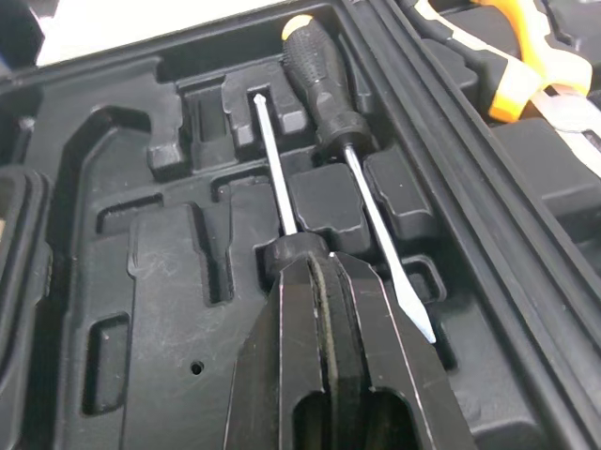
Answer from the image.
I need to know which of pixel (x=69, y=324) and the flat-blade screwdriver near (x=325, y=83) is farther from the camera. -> The flat-blade screwdriver near (x=325, y=83), by depth.
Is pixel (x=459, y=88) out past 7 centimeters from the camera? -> yep
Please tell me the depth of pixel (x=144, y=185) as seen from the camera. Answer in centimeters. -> It's roughly 15.1 centimeters from the lens.
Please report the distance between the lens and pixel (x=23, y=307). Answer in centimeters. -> Maybe 11.3 centimeters.
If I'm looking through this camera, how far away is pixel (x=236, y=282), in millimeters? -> About 110 millimeters.
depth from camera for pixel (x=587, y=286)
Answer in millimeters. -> 85 millimeters.
